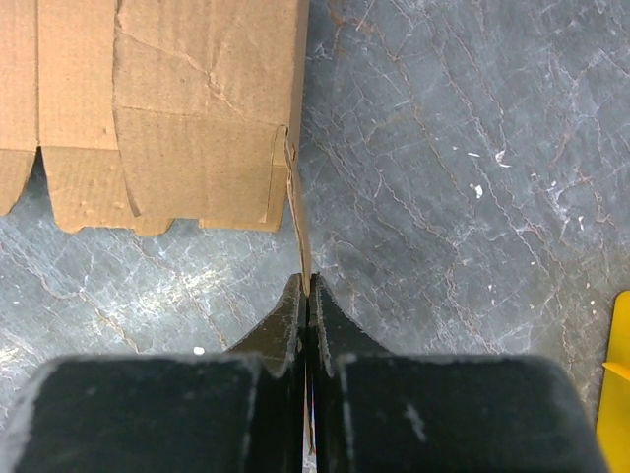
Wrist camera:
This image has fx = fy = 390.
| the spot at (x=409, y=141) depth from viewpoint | 23.3 centimetres |
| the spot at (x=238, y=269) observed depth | 23.5 centimetres |
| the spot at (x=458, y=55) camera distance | 22.8 centimetres |
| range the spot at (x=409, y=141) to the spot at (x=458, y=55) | 5.8 centimetres |
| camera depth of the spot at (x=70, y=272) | 22.5 centimetres |
